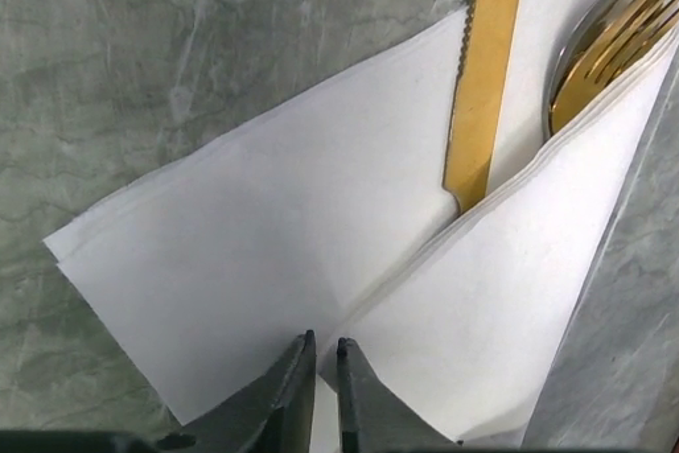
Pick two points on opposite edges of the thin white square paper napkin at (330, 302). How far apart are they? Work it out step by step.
Real size ≈ 16.7 cm
Endpoints: (159, 392), (638, 141)
Size in pixels = √((638 - 159)² + (392 - 141)²) = 541 px
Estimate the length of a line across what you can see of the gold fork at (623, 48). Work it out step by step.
Real size ≈ 1.4 cm
Endpoints: (605, 30), (636, 61)
Size in pixels = √((636 - 605)² + (61 - 30)²) = 44 px
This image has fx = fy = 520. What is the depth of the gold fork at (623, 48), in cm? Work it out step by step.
Distance = focal length · real size / size in pixels = 520 · 1.4 / 44 = 16.5 cm
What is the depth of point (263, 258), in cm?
13.5
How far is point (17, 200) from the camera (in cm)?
10.4
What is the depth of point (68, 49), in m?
0.100
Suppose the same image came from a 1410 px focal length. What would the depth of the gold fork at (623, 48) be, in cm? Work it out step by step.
Distance = focal length · real size / size in pixels = 1410 · 1.4 / 44 = 44.9 cm
